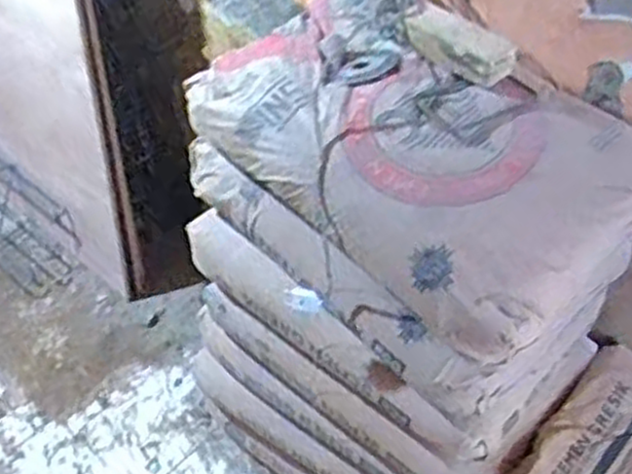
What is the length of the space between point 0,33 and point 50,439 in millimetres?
948

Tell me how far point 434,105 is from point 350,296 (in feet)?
0.887

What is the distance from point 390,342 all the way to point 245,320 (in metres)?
0.361

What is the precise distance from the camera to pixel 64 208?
6.700 ft

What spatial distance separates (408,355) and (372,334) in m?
0.061

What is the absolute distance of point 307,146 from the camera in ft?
3.253

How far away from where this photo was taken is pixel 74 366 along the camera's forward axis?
6.196 ft

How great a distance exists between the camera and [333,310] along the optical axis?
1094 mm

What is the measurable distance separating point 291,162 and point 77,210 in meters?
1.186

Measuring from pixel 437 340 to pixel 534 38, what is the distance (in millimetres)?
453

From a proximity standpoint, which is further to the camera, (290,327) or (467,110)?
(290,327)

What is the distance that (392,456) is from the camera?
3.964 feet

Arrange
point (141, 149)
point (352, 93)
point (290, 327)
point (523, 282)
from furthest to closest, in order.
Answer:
1. point (141, 149)
2. point (290, 327)
3. point (352, 93)
4. point (523, 282)

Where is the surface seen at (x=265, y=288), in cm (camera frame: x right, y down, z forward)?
(-8.1, 8.4, 124.5)

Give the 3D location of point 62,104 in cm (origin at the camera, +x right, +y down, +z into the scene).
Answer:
(-57.6, -29.7, 181.9)

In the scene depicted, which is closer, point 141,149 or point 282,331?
point 282,331

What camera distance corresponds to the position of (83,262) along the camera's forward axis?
2.128 metres

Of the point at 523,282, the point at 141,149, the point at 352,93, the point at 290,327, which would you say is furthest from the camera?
the point at 141,149

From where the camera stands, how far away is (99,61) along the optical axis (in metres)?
1.630

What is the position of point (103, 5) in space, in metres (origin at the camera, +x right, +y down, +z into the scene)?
(-0.470, -0.508, 1.794)

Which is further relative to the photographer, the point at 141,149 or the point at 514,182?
the point at 141,149

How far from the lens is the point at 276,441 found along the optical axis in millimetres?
1512

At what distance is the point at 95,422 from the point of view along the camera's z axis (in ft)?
5.785
